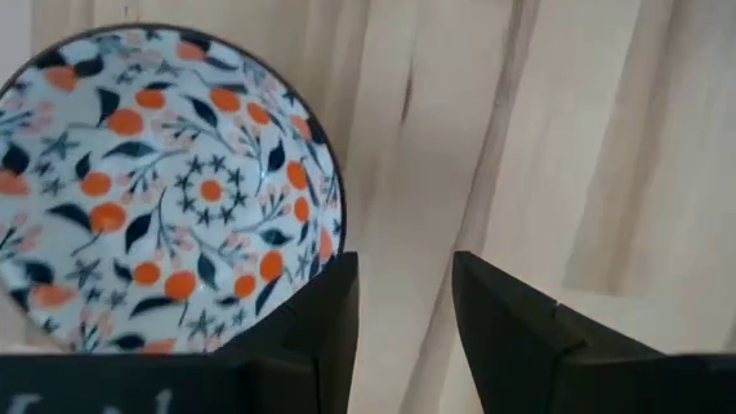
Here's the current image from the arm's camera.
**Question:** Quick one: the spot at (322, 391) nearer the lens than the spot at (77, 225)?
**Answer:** yep

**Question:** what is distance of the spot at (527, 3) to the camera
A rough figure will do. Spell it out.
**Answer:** seven inches

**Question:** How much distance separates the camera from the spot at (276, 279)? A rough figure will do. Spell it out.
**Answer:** seven inches

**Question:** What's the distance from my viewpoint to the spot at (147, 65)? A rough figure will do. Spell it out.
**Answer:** six inches

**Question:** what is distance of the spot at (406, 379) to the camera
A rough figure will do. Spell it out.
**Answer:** eight inches

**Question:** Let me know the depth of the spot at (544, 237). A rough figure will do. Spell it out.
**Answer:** eight inches

